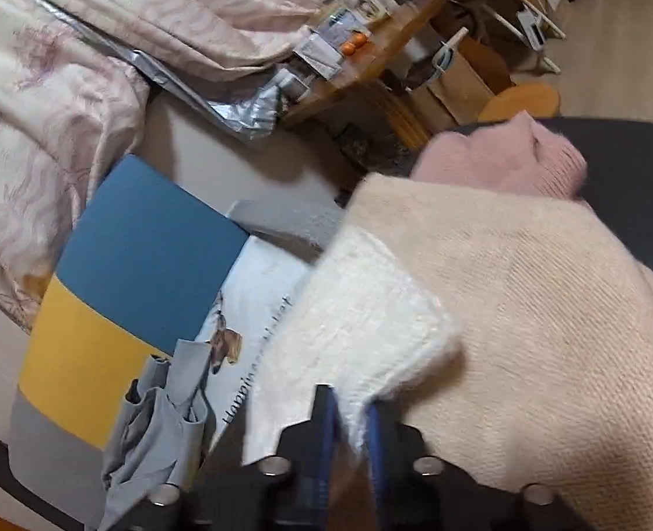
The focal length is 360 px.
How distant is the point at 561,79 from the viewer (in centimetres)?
107.2

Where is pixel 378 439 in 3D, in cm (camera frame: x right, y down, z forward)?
(1.3, 4.5, 8.5)

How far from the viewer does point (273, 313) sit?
0.667 meters

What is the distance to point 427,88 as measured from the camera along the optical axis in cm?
84.5

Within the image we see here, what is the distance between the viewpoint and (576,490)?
0.219 feet

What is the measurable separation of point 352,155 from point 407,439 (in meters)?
1.196

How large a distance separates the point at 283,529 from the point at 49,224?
1.113 metres

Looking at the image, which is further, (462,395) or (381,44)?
(381,44)

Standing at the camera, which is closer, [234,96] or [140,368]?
[140,368]

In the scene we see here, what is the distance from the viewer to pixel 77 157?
0.806 m

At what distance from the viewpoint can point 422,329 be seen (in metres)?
0.112

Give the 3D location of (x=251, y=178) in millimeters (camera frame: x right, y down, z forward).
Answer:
(-254, -296, 1178)

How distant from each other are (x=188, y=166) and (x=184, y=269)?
414 mm

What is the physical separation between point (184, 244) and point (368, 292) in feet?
2.691

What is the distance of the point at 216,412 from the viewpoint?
633 mm

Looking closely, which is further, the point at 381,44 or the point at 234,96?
the point at 234,96

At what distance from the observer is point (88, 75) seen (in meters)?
0.754
